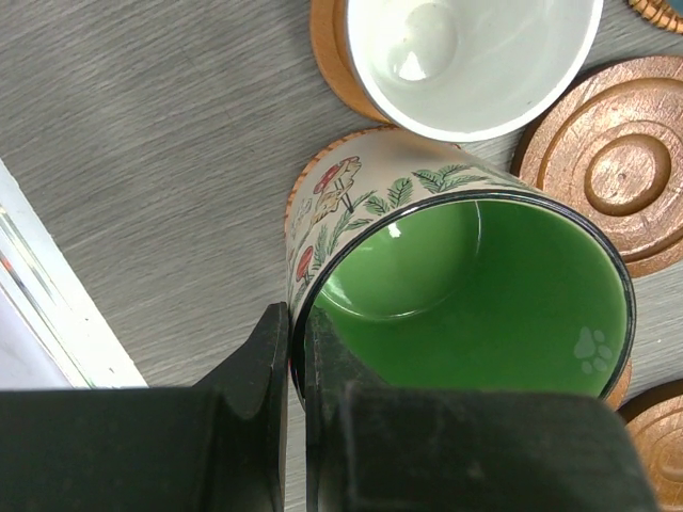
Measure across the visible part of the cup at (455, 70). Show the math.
Real span ≈ 6.3 cm
Edges: (352, 70), (577, 70)
Span in the image = 577 - 352 = 225 px
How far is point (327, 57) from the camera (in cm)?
21.0
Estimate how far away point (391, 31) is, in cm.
20.5
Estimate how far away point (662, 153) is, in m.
0.220
